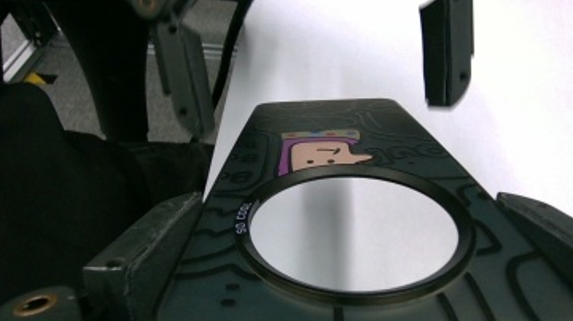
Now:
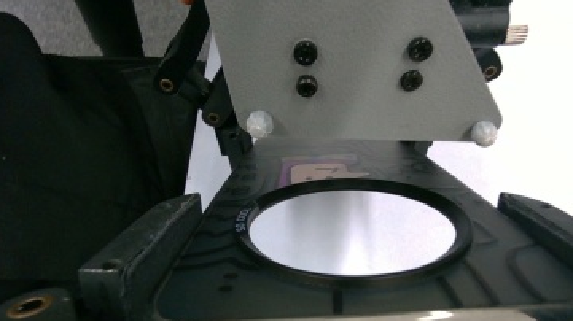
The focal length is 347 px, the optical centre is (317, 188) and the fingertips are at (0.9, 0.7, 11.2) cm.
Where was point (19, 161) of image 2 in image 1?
[13, 200]
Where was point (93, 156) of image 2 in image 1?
[92, 206]
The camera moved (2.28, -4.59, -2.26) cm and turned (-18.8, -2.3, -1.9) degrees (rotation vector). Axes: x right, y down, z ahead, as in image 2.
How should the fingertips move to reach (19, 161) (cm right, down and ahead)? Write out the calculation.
Match in image 1: (13, 200)
Lens distortion: small
With the camera's turn undone = (13, 200) rotated by (18.8, 2.3, 1.9) degrees = (25, 74)
Disparity in y = 74 − 161 = -87 px
Pixels from centre = 74 − 188 = -114 px
Depth = (focal length × move down − pixels from centre × move ahead) ÷ disparity = (347 × (-4.59) − (-114) × (-2.26)) ÷ (-87) = (-1592.73 − 257.64) ÷ (-87) = -1850.37 ÷ (-87) = 21.3 cm
Right of the camera ≈ -18.5 cm
Down from the camera ≈ -1.7 cm
From the fingertips = (right, down, depth) − fingertips = (-18.5, -1.7, 21.3) − (0.9, 0.7, 11.2) = (-19.4, -2.4, 10.1) cm
Between the fingers? no
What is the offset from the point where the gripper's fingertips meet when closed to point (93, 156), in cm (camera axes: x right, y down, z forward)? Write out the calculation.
Match in image 1: (92, 206)
Lens distortion: small
With the camera's turn undone = (92, 206) rotated by (18.8, 2.3, 1.9) degrees = (104, 83)
Disparity in y = 83 − 156 = -73 px
Pixels from centre = 83 − 188 = -105 px
Depth = (focal length × move down − pixels from centre × move ahead) ÷ disparity = (347 × (-4.59) − (-105) × (-2.26)) ÷ (-73) = (-1592.73 − 237.3) ÷ (-73) = -1830.03 ÷ (-73) = 25.1 cm
Right of the camera ≈ -16.4 cm
Down from the camera ≈ -2.4 cm
From the fingertips = (right, down, depth) − fingertips = (-16.4, -2.4, 25.1) − (0.9, 0.7, 11.2) = (-17.3, -3.1, 13.9) cm
Between the fingers? no
